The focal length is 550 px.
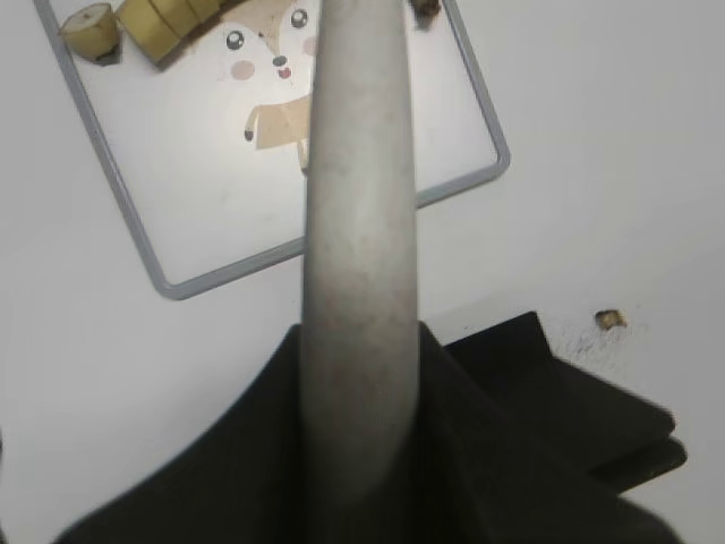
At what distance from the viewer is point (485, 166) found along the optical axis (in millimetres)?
333

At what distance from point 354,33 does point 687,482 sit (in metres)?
0.390

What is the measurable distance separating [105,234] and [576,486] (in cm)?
31.2

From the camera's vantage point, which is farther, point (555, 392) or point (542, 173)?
point (542, 173)

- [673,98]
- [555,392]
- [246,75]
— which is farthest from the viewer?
[673,98]

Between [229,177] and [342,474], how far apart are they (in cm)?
25.7

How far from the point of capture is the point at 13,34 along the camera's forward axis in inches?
12.20

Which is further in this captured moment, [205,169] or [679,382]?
[679,382]

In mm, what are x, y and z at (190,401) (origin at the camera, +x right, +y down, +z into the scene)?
(-103, 89, 332)

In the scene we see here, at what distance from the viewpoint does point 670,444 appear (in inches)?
9.04

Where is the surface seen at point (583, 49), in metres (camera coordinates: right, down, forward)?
(0.133, -0.122, 0.340)

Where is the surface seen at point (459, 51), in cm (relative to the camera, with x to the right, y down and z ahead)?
(5.5, -11.7, 32.8)

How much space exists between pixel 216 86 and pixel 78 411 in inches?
8.05

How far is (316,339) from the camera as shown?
3.46 inches

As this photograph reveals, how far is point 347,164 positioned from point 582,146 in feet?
0.970

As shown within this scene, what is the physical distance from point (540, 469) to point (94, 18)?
1.031 ft

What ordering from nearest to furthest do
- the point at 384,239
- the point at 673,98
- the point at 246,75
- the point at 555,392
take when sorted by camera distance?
the point at 384,239 < the point at 555,392 < the point at 246,75 < the point at 673,98

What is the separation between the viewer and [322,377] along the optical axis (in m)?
0.087

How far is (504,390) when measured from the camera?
310 millimetres

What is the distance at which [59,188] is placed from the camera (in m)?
0.317

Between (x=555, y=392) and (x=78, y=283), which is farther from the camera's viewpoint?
(x=78, y=283)

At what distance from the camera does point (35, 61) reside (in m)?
0.312

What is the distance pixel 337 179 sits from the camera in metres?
0.086
